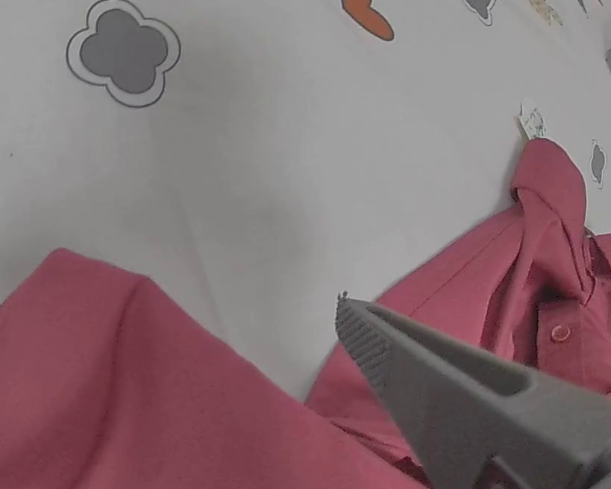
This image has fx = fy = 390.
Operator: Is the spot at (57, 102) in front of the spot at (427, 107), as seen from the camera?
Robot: yep
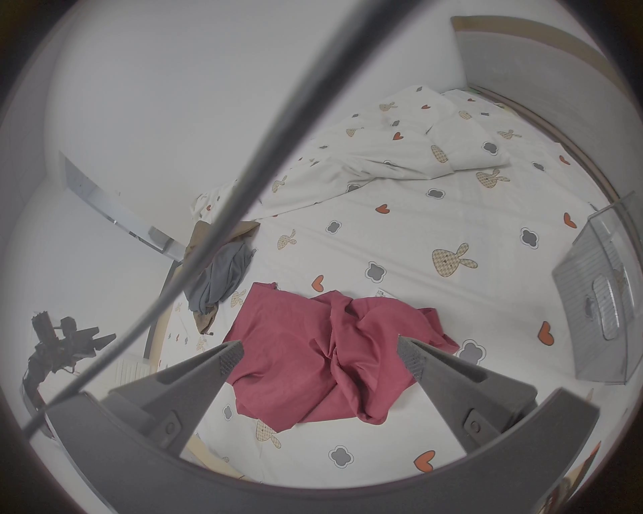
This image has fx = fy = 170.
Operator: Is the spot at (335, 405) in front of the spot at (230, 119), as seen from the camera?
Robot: yep
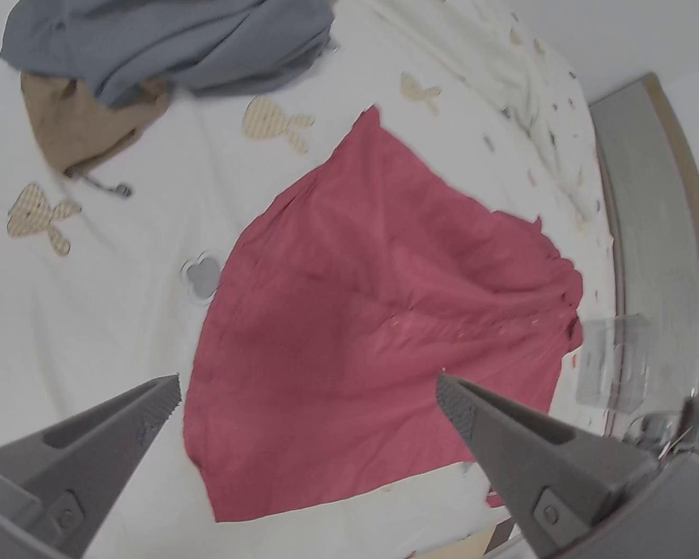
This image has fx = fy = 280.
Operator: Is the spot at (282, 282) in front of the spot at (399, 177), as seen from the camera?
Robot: yep
